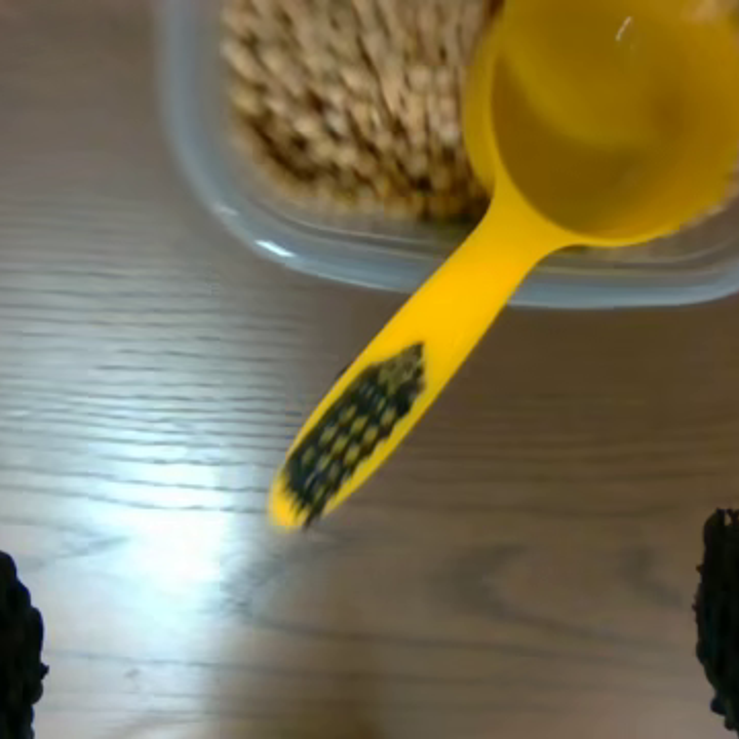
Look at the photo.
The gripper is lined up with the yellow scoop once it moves 63 millimeters right and 66 millimeters up.
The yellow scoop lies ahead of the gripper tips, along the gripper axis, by 102 millimeters.
